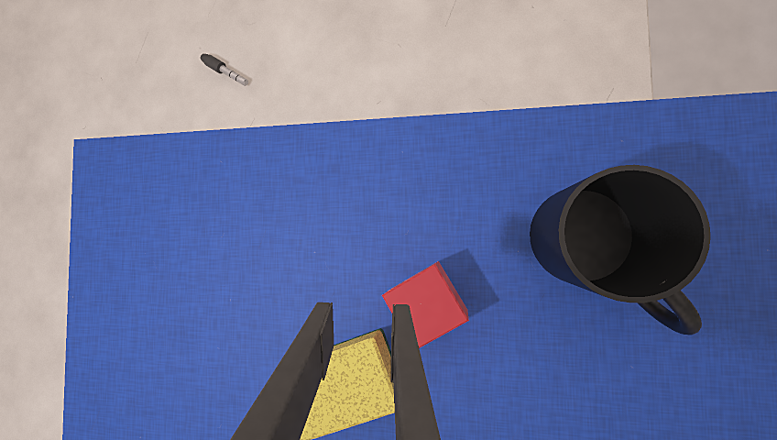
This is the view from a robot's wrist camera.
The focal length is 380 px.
[request] Would a 58 millimeters advance of the TCP along its approach vector fall short of the sponge at (353,386)? Answer yes or no.
[reply] Yes
[request] Which horizontal and vertical shift centers the end effector on the plug? Answer in millimeters. Reply in plain English.
[reply] I'd say 148 millimeters left and 116 millimeters up.
[request] I'm trying to aim at the sponge at (353,386) — tell me the sideways and up/down shift. Answer in millimeters. Reply in plain English.
[reply] Translate 18 millimeters left and 112 millimeters down.
[request] How far away does the cube at (430,303) sit from the point where this was shot? Answer in millimeters. Reply in plain English.
[reply] Roughly 265 millimeters.
[request] Vertical misalignment, gripper frame, to pixel (87,156): how much and which way? Answer in millimeters. Reply in plain English.
[reply] Approximately 36 millimeters up.
[request] lateral offset of the mug from the gripper fingers? Answer in millimeters. Reply in plain English.
[reply] 182 millimeters right, more or less.
[request] I want to know how far the mug is from the camera. Answer in millimeters. Reply in plain English.
[reply] It's 282 millimeters away.
[request] How far must the arm move sideways so the gripper is aligned with pixel (711,281)? Answer in millimeters. Reply in plain English.
[reply] Best guess: 238 millimeters right.
